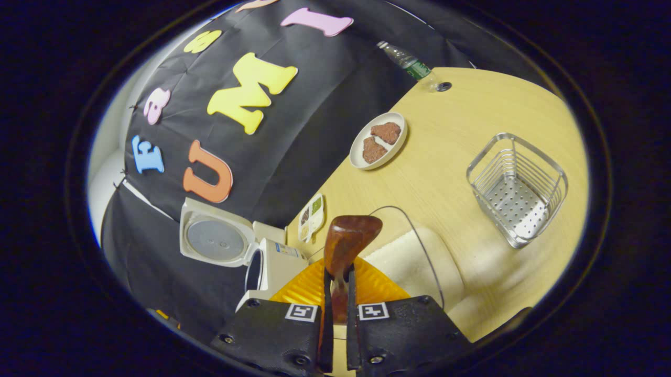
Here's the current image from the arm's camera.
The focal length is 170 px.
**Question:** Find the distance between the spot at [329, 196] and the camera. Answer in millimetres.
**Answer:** 547mm

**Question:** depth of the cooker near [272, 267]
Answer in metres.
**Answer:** 0.298m

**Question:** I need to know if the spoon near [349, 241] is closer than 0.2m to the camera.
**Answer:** Yes

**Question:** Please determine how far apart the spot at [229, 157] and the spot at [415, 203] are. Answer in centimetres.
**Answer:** 72.6cm

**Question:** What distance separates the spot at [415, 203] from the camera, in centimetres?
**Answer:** 26.6cm

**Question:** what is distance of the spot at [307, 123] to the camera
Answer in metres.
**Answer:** 0.581m

